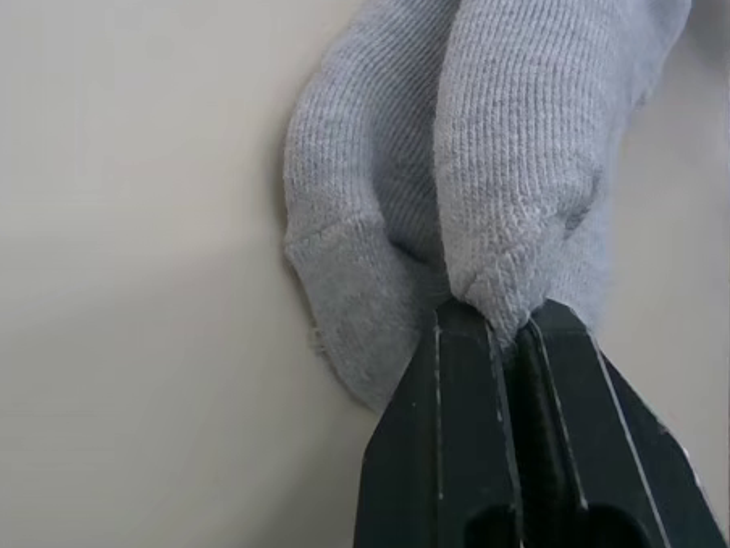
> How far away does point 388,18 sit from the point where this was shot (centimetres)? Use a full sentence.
The distance between the camera and point 388,18 comes out to 11.9 cm.
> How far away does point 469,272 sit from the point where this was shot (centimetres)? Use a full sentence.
The distance between the camera and point 469,272 comes out to 8.2 cm.
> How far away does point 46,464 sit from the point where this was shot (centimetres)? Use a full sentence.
The distance between the camera and point 46,464 comes out to 8.0 cm.
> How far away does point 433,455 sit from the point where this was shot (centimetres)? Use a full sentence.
The distance between the camera and point 433,455 comes out to 6.2 cm.
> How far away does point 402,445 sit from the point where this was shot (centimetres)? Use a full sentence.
The distance between the camera and point 402,445 comes out to 6.5 cm.
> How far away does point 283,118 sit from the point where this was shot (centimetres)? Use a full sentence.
The distance between the camera and point 283,118 comes out to 10.9 cm.
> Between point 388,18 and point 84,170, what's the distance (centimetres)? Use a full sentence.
Point 388,18 and point 84,170 sit about 6.1 cm from each other.
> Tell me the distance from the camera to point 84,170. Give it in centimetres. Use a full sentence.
Point 84,170 sits 9.2 cm from the camera.
